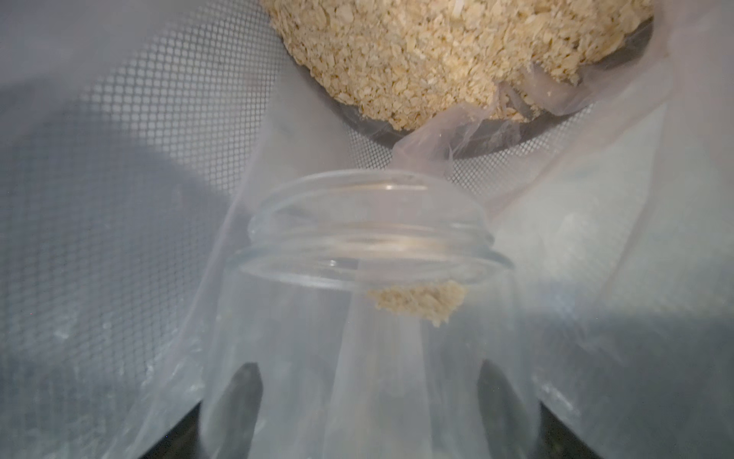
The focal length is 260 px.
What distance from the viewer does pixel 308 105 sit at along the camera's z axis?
0.661 feet

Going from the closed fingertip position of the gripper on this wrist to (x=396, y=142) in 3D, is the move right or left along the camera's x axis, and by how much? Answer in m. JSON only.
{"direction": "right", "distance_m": 0.026}

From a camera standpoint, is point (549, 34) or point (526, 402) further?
point (549, 34)

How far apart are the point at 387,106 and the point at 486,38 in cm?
7.3

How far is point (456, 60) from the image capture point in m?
0.157

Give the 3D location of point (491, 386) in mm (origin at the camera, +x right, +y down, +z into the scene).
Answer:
(41, 48, 84)

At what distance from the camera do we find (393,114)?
20.0cm

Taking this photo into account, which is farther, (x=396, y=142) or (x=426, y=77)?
(x=396, y=142)

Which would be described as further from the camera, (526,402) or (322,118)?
(322,118)

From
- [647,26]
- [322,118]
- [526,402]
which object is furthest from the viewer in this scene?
[322,118]

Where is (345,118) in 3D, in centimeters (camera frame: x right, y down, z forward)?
(-1.8, -8.7, 21.7)

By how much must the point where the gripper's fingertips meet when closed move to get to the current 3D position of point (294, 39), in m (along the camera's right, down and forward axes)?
(-0.049, -0.171, 0.079)

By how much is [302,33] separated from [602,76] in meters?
0.187

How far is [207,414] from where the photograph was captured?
7.0 cm

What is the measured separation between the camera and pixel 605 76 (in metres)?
0.153

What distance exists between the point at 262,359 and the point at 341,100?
17.6cm

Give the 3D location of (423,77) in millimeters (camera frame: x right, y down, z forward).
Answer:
(37, -93, 169)

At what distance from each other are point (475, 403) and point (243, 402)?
2.96 inches

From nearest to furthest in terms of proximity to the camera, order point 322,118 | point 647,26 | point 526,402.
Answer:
point 526,402 → point 647,26 → point 322,118

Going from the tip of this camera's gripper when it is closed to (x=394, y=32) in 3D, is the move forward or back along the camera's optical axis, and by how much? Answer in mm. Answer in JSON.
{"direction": "forward", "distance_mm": 57}

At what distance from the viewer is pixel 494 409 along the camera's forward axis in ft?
0.253

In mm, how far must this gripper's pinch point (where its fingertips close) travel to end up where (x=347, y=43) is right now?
177

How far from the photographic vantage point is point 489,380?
0.085 metres

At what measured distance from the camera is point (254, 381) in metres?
0.093

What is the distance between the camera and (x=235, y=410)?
0.254 ft

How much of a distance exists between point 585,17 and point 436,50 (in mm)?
76
